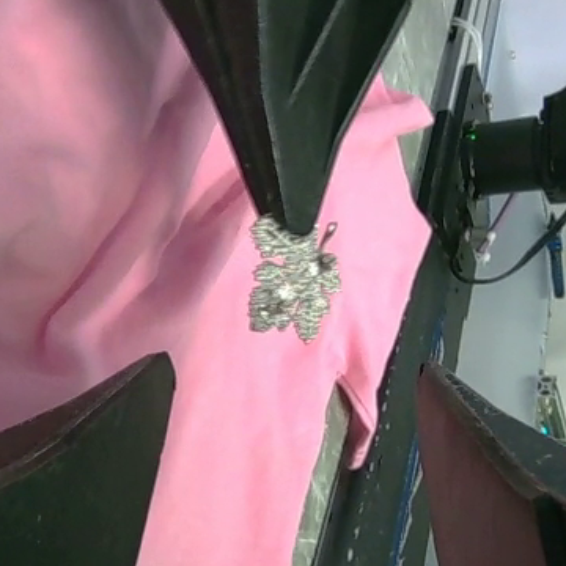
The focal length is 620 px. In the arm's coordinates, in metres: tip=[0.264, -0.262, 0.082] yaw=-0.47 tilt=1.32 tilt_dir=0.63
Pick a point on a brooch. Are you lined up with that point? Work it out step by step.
Brooch: at (297, 280)
Where the gripper would land if lowered vertically: (95, 374)
Error right in the image: about 0.016 m
Error up in the image: about 0.026 m
Image right, in the arm's axes = (cos(yaw), sin(yaw)) = (cos(-0.47), sin(-0.47)) = (0.892, -0.453)
Image up, in the arm's axes = (-sin(yaw), cos(yaw)) = (0.453, 0.892)
Move = error right * image right + error up * image up = 0.016 * (0.892, -0.453) + 0.026 * (0.453, 0.892) = (0.026, 0.016) m
Target = tip + move = (0.264, -0.262) + (0.026, 0.016) = (0.290, -0.246) m
Length of the move = sqrt(0.026^2 + 0.016^2) = 0.031 m
Lined up (within 0.02 m)? 0.031 >= 0.02, so no
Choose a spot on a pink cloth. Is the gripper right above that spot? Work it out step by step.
Pink cloth: at (32, 209)
Where the gripper would land if lowered vertically: (95, 374)
Error right in the image: about -0.028 m
Error up in the image: about 0.043 m
Image right, in the arm's axes = (cos(yaw), sin(yaw)) = (cos(-0.47), sin(-0.47)) = (0.892, -0.453)
Image up, in the arm's axes = (-sin(yaw), cos(yaw)) = (0.453, 0.892)
Move = error right * image right + error up * image up = -0.028 * (0.892, -0.453) + 0.043 * (0.453, 0.892) = (-0.005, 0.051) m
Target = tip + move = (0.264, -0.262) + (-0.005, 0.051) = (0.259, -0.211) m
Length of the move = sqrt((-0.005)^2 + 0.051^2) = 0.051 m
Lined up (within 0.02 m)? 0.051 >= 0.02, so no
